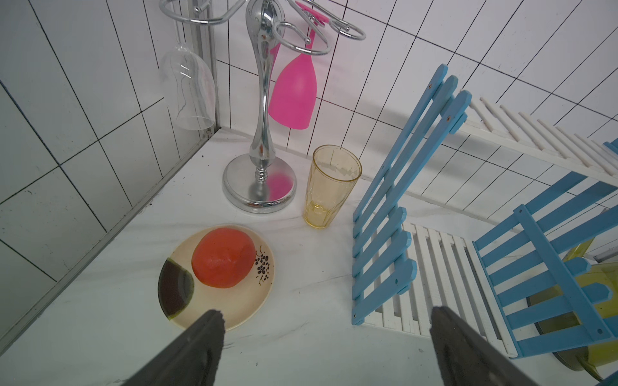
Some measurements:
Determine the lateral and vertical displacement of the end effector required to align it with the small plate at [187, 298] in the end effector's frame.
17.4 centimetres to the left and 16.0 centimetres down
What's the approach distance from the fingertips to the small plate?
~13.6 centimetres
